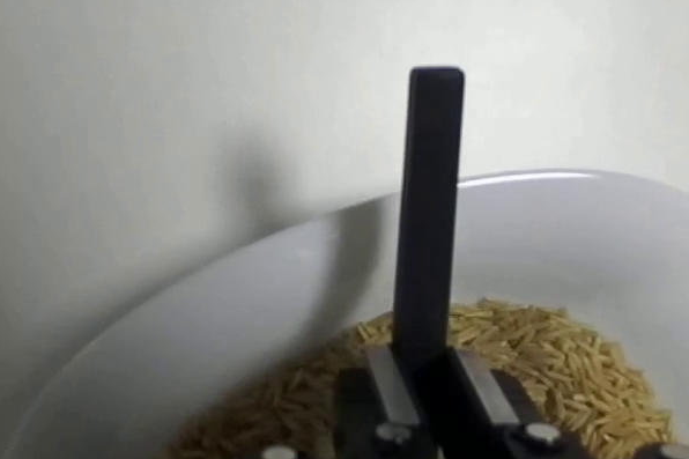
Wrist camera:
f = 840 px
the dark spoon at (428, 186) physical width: 10 millimetres
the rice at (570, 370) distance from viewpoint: 217 millimetres
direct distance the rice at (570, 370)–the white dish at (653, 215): 44 millimetres
